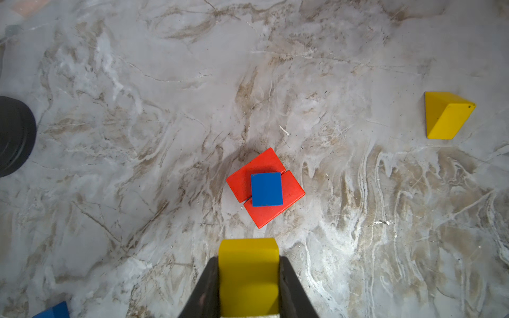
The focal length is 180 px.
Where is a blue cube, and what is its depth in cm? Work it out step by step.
Pixel: (266, 189)
Opposite edges: (252, 190), (281, 188)
Size in the image = √((281 - 252)² + (190 - 188)²) = 29 px
Actual size ≈ 2.9 cm
Depth = focal length × actual size / size in the image = 180 × 2.9 / 29 = 18.0 cm
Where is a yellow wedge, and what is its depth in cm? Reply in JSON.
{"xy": [446, 115], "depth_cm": 20.7}
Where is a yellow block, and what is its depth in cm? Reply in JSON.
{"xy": [248, 277], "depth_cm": 8.5}
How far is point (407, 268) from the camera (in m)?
0.211
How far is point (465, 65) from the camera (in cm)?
23.1
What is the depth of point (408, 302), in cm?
20.7
